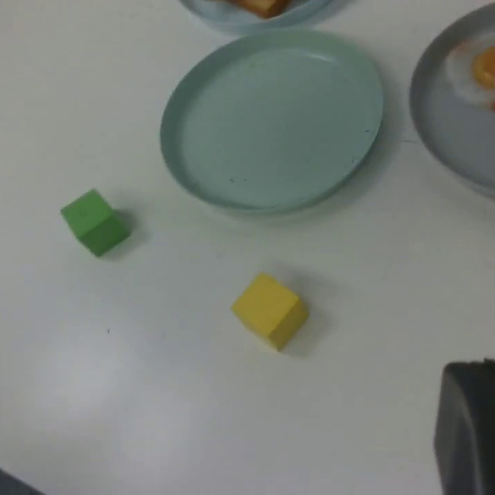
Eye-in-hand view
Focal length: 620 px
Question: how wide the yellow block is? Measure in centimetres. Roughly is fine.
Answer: 5

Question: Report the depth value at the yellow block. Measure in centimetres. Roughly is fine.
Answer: 42

